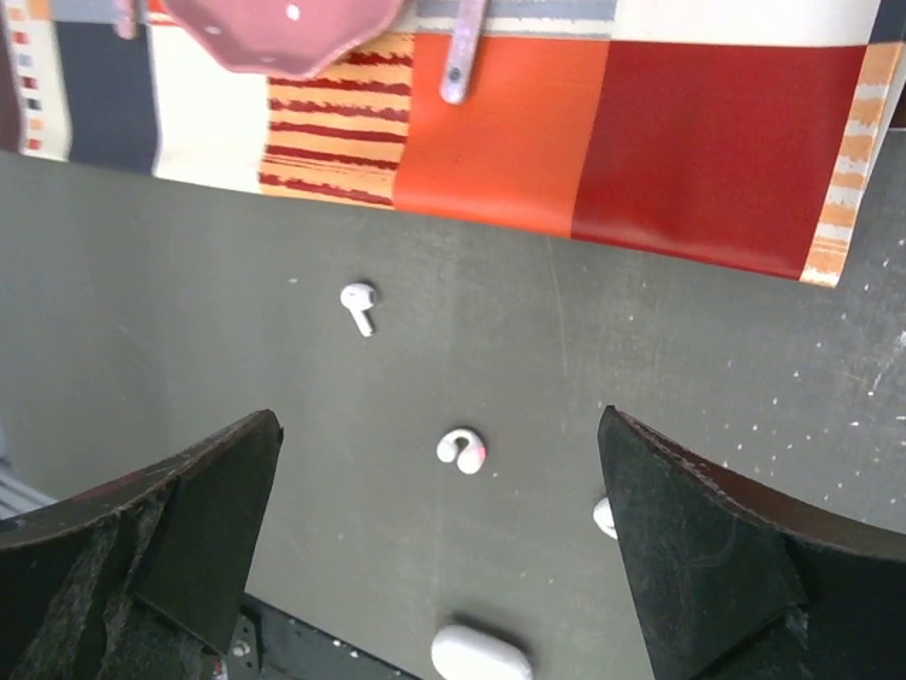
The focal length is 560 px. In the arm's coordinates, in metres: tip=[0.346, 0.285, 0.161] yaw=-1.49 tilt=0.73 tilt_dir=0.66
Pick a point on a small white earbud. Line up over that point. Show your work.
Small white earbud: at (360, 296)
Spot straight below the gripper: (572, 314)
Gap right in the image ≈ -0.117 m
Gap up in the image ≈ 0.000 m
Image right, in the arm's axes = (cos(yaw), sin(yaw)) = (cos(-1.49), sin(-1.49)) = (0.081, -0.997)
Image up, in the arm's axes = (-sin(yaw), cos(yaw)) = (0.997, 0.081)
Move = gap right × image right + gap up × image up = -0.117 × (0.081, -0.997) + 0.000 × (0.997, 0.081) = (-0.009, 0.117) m
Target = tip + move = (0.346, 0.285) + (-0.009, 0.117) = (0.337, 0.402) m
Distance to move = √((-0.009)² + 0.117²) = 0.117 m
Lined up before moving (within 0.02 m)? 0.117 ≥ 0.02, so no
